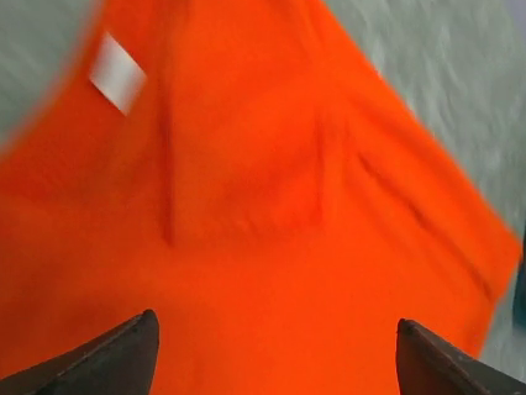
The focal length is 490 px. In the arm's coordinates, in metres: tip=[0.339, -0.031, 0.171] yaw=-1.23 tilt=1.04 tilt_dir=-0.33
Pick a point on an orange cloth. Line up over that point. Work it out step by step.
Orange cloth: pixel (269, 203)
Spot straight below the gripper: (81, 275)
Error right in the image ≈ 0.130 m
Error up in the image ≈ 0.038 m
Image right, in the arm's axes = (cos(yaw), sin(yaw)) = (cos(-1.23), sin(-1.23)) = (0.334, -0.942)
Image up, in the arm's axes = (-sin(yaw), cos(yaw)) = (0.942, 0.334)
Move = error right * image right + error up * image up = 0.130 * (0.334, -0.942) + 0.038 * (0.942, 0.334) = (0.079, -0.110) m
Goal = tip + move = (0.339, -0.031) + (0.079, -0.110) = (0.418, -0.141) m
Length of the move = sqrt(0.079^2 + (-0.110)^2) = 0.135 m
Lined up before moving (within 0.02 m)? 0.135 >= 0.02, so no
